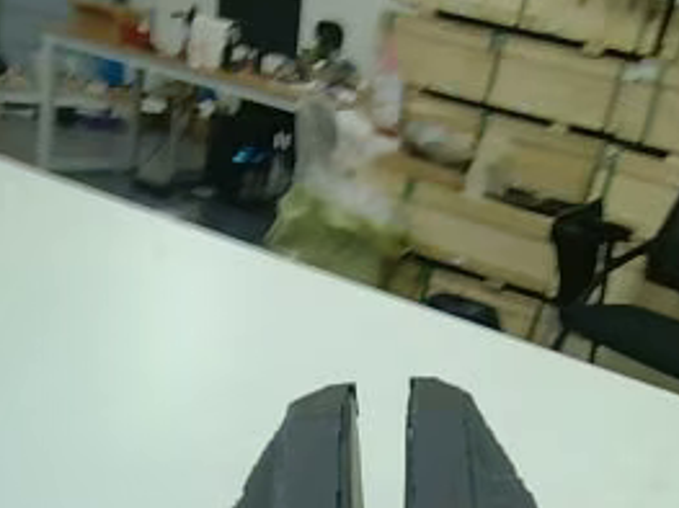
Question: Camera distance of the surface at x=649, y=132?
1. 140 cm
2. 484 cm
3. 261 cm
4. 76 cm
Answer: 3

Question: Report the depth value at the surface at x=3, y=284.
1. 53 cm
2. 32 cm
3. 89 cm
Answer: 1

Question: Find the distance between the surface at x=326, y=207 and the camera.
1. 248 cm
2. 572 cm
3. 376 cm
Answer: 1

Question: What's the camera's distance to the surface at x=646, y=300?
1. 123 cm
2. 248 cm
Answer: 2

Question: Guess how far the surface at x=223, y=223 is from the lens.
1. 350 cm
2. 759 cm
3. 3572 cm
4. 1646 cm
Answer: 1

